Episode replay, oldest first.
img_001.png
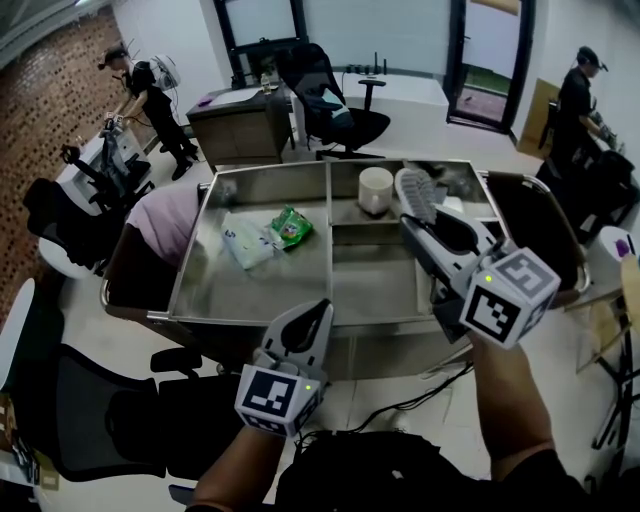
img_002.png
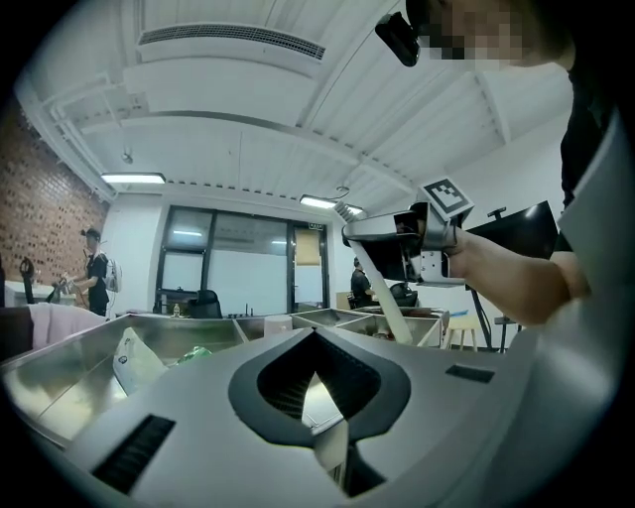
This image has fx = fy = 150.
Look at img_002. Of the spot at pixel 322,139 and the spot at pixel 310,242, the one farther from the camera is the spot at pixel 310,242.
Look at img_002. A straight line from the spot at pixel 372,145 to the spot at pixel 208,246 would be 3.23 meters long.
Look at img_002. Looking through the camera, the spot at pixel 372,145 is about 1.79 meters away.
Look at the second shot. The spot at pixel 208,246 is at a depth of 2.47 meters.
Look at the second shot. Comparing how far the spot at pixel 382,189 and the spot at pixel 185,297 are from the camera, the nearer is the spot at pixel 185,297.
